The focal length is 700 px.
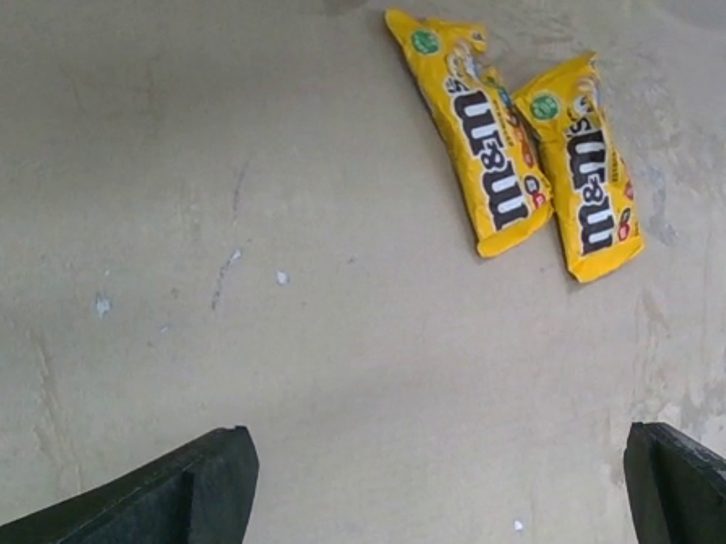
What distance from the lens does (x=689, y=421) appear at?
1.343 feet

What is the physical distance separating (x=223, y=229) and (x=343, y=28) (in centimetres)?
12.8

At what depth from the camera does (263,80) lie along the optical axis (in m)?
0.329

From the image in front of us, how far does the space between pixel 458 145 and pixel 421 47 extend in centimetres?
5.2

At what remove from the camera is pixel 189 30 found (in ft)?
1.046

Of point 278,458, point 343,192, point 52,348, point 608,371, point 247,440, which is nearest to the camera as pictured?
point 247,440

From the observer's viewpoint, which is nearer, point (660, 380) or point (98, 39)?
point (98, 39)

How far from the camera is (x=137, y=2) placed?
1.021 ft

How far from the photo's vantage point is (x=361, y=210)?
1.098ft

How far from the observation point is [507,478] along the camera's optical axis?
0.333m

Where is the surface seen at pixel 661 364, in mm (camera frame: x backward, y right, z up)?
(-408, 186, -57)

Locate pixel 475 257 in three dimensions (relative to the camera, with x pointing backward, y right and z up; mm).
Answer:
(-360, 59, 7)

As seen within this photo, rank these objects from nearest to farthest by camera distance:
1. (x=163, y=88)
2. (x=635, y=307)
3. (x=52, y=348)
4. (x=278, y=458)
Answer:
(x=52, y=348) → (x=278, y=458) → (x=163, y=88) → (x=635, y=307)

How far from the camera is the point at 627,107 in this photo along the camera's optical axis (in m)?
0.459

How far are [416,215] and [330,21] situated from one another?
10.3cm

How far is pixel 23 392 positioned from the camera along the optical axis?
0.252 meters

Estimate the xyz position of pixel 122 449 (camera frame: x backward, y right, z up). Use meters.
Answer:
(-0.260, -0.084, -0.063)

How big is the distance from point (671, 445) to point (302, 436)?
19.7 centimetres

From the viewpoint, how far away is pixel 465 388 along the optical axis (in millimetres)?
335

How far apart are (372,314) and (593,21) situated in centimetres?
28.1

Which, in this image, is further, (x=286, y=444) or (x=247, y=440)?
(x=286, y=444)

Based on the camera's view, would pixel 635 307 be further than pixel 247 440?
Yes

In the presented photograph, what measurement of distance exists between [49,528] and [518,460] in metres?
0.279
